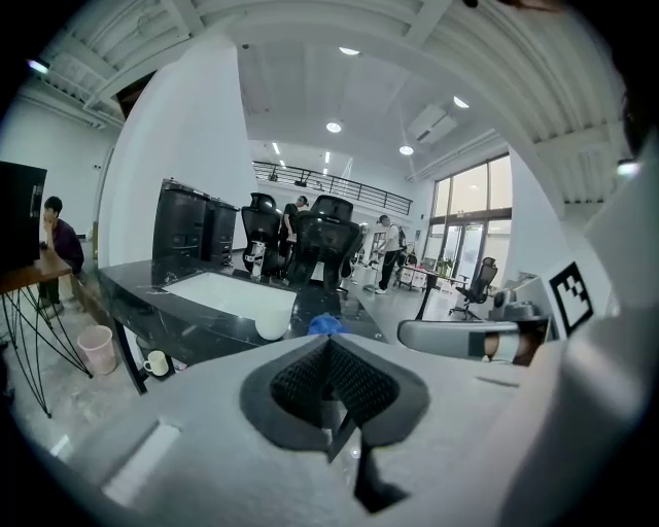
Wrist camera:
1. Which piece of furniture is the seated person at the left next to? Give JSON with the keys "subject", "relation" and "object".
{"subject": "seated person", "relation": "next to", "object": "wooden-topped table with thin wire legs"}
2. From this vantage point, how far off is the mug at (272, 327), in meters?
Approximately 0.29 metres
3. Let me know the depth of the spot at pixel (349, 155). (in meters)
Approximately 5.28 metres
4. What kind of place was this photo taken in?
It is a bright, open indoor office or workshop with white walls and a high ceiling.
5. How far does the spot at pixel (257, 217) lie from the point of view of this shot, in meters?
Approximately 1.38 metres
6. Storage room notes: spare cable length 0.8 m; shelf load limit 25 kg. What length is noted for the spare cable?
0.8 m
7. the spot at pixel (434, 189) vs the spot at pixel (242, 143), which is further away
The spot at pixel (434, 189)
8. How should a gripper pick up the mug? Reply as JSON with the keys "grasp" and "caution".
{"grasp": "close gently on the handle or across the sides", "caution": "keep it upright in case there is liquid inside"}
